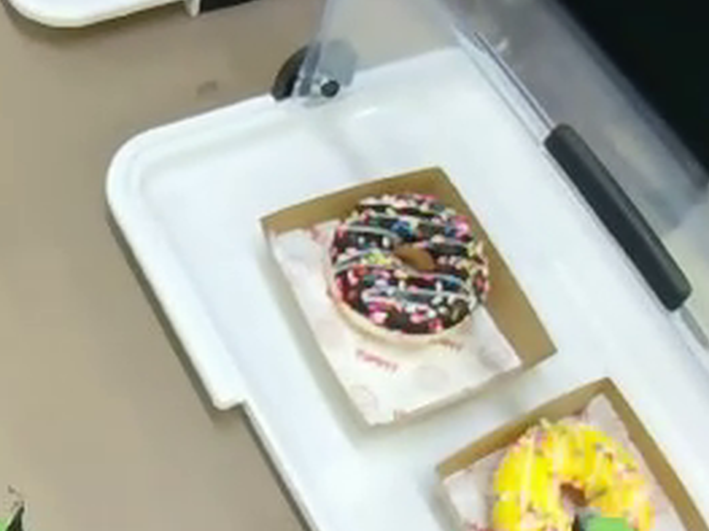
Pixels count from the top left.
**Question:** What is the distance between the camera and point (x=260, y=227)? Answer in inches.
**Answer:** I'd say 22.9 in.

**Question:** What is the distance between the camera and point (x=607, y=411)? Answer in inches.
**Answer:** I'd say 21.6 in.

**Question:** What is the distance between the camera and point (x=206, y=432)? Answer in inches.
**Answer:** I'd say 20.3 in.

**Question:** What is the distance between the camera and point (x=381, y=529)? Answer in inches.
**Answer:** I'd say 19.8 in.

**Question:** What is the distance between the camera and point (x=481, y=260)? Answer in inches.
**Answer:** I'd say 22.2 in.

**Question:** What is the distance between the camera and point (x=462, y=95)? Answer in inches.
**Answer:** I'd say 26.9 in.

